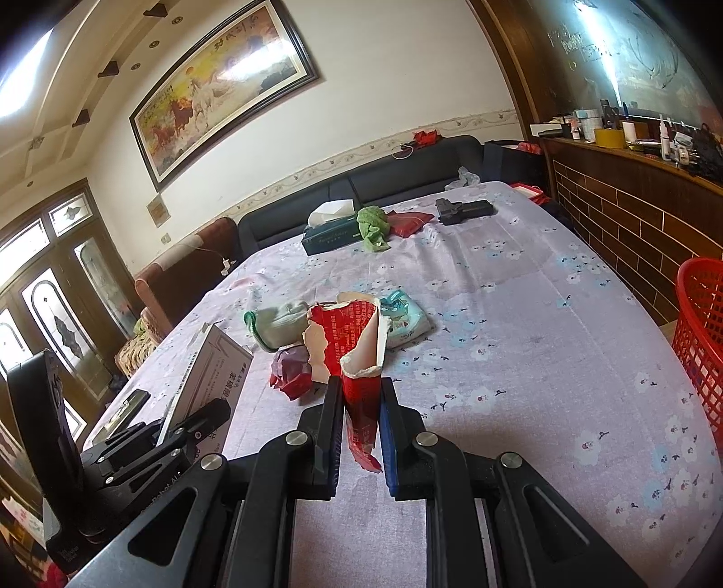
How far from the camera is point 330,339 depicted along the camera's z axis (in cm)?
13.7

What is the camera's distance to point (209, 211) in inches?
83.93

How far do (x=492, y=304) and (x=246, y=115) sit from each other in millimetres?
2180

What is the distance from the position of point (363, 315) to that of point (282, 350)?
6.71 inches

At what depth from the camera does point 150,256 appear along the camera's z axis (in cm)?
260.8

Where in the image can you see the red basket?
(701, 344)

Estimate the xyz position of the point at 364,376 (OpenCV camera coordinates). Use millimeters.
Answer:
(3, 23, 101)

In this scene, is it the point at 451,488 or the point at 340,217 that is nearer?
the point at 451,488

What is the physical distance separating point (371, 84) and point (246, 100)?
0.928 meters

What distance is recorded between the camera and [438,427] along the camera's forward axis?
19.1cm

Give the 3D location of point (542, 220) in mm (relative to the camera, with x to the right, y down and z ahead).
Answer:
(318, -158, 380)

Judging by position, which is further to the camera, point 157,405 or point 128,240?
point 128,240

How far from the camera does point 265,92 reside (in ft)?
4.736

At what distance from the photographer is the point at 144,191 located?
2089 millimetres

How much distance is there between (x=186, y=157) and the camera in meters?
1.826

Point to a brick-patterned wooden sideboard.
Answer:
(633,217)

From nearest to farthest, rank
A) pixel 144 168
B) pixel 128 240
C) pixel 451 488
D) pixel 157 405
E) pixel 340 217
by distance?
pixel 451 488 < pixel 157 405 < pixel 340 217 < pixel 144 168 < pixel 128 240

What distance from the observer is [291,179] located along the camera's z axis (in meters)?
1.852

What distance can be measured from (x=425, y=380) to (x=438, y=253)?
9.70 inches
